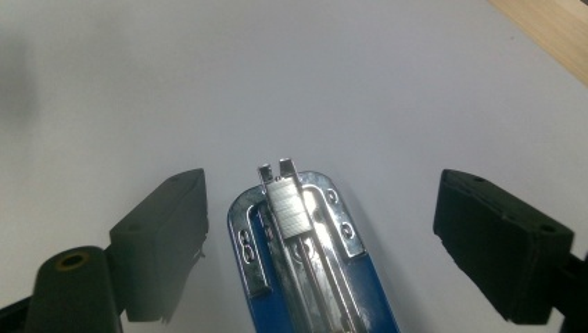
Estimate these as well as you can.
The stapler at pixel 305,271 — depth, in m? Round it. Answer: approx. 0.12 m
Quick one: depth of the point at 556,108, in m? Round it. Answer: approx. 0.18 m
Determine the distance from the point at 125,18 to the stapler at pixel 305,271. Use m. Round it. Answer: approx. 0.24 m
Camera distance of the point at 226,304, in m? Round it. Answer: approx. 0.14 m
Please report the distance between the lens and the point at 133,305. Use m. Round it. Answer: approx. 0.06 m
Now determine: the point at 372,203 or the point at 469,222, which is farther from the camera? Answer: the point at 372,203
